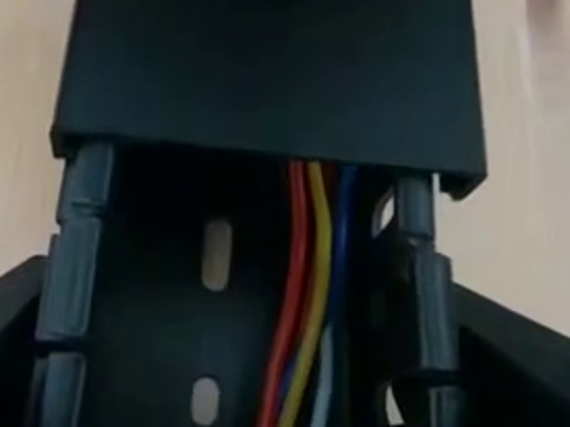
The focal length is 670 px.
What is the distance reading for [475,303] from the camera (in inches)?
3.69

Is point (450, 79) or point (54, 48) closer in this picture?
point (450, 79)

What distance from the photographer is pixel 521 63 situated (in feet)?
0.478

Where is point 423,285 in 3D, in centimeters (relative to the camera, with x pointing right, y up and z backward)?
(1.6, -0.8, -8.3)

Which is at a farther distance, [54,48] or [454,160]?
[54,48]

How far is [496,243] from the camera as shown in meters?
0.130

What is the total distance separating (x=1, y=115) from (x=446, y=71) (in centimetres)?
8.1

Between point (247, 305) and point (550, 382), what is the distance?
2.01 inches

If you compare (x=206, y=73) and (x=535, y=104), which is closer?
(x=206, y=73)

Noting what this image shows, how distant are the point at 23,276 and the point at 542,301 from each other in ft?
0.293

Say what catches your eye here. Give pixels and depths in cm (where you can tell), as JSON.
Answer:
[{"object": "flat black cover", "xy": [264, 27], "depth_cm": 8.3}, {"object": "cables", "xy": [309, 338]}]

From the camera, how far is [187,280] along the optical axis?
111mm

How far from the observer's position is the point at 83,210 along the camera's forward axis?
7.6cm

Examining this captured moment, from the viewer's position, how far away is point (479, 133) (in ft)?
0.283

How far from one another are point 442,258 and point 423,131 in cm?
1.5

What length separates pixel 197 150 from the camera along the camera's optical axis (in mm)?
79

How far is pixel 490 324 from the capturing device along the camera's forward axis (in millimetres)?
87

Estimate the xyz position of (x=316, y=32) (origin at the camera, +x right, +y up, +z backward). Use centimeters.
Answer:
(0.4, 2.3, -8.4)
